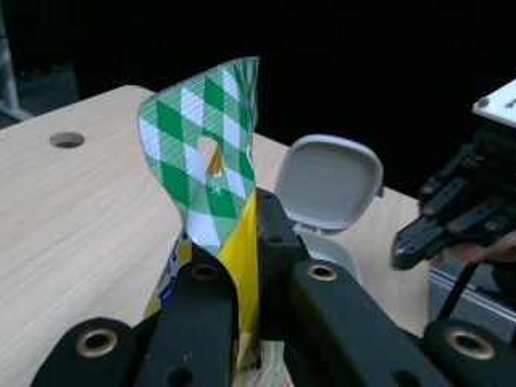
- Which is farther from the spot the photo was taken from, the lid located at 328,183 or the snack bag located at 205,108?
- The more distant is the lid.
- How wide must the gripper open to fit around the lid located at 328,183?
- 2.9 in wide.
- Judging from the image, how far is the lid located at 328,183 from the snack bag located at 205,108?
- It's about 8.9 in.
